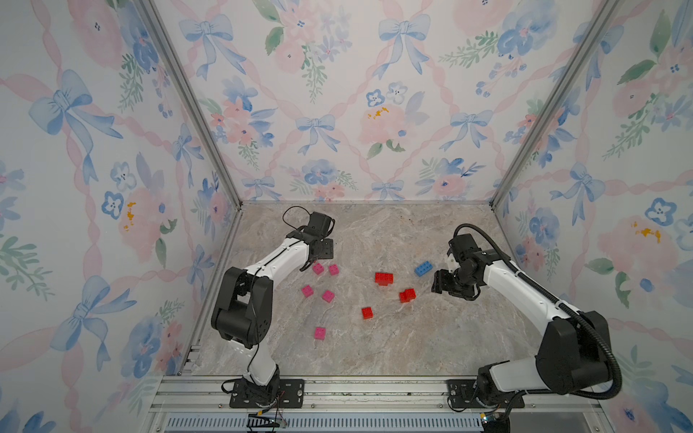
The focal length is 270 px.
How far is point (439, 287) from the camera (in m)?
0.78
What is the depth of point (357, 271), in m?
1.01
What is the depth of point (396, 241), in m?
1.10
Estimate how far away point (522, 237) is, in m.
1.08
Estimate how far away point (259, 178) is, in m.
1.17
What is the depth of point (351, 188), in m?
1.21
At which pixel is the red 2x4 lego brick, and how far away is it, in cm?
(381, 279), 95.1 cm
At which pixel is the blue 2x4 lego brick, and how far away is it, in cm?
(423, 269), 99.3 cm
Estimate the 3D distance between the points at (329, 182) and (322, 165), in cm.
9.0
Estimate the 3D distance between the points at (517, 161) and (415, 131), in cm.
43.6
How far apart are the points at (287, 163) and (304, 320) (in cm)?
62.6
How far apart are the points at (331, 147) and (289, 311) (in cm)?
62.9
